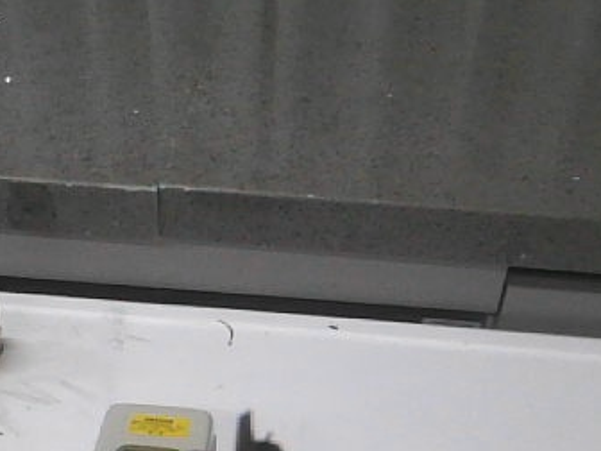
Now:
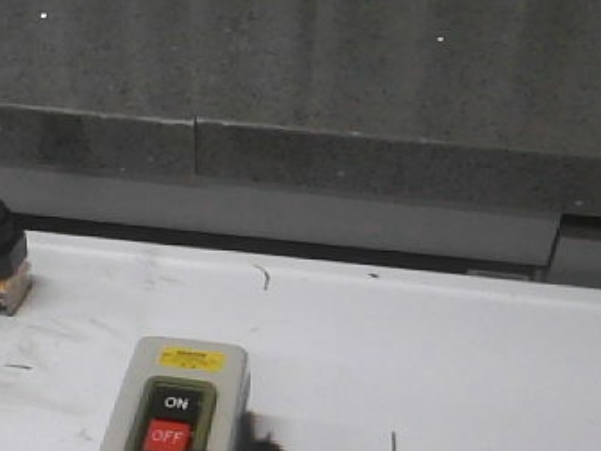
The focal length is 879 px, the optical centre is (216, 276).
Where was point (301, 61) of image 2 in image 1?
[258, 122]
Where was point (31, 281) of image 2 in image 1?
[2, 345]
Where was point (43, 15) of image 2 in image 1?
[8, 79]
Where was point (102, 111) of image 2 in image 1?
[68, 180]
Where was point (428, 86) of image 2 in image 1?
[379, 145]
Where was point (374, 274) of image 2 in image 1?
[333, 326]
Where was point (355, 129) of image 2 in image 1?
[310, 192]
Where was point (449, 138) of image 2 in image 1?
[399, 198]
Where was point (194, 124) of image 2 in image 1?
[156, 190]
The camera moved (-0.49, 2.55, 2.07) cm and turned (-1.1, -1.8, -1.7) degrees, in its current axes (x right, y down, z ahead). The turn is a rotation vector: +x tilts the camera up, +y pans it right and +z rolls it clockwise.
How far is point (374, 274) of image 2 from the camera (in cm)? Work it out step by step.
Match in image 1: (333, 326)
Lens distortion: small
Without the rotation = (333, 326) rotated by (1.1, 1.8, 1.7) degrees = (360, 313)
Disparity in y = 313 − 274 = 39 px
Pixels from centre = 313 − 276 = 37 px
Depth = (focal length × move down − pixels from centre × move ahead) / disparity = (879 × 2.55 − 37 × 2.07) / 39 = (2241.45 − 76.59) / 39 = 2164.86 / 39 = 55.5 cm
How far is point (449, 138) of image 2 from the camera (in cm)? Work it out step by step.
Match in image 1: (399, 198)
Lens distortion: small
Without the rotation = (399, 198) rotated by (1.1, 1.8, 1.7) degrees = (431, 186)
Disparity in y = 186 − 138 = 48 px
Pixels from centre = 186 − 276 = -90 px
Depth = (focal length × move down − pixels from centre × move ahead) / disparity = (879 × 2.55 − (-90) × 2.07) / 48 = (2241.45 − (-186.3)) / 48 = 2427.75 / 48 = 50.6 cm
